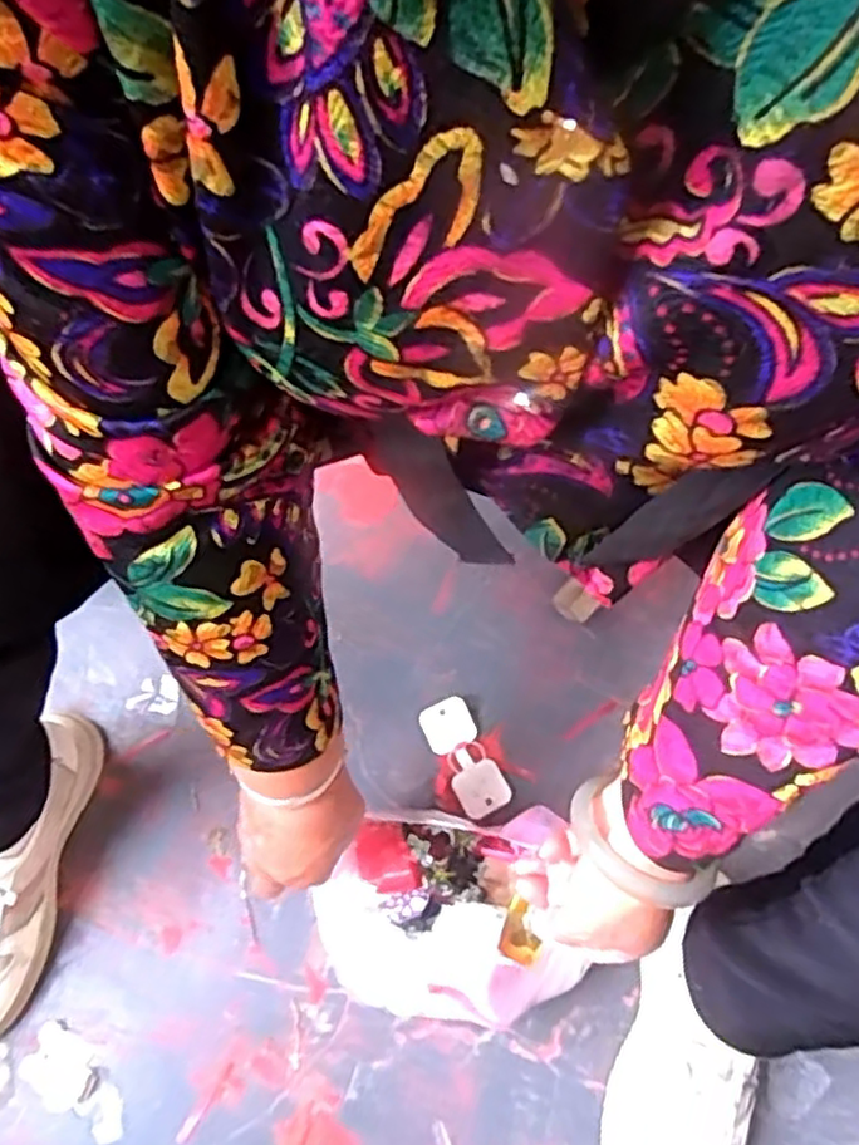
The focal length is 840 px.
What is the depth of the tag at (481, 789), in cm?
67.6
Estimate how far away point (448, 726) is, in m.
0.69
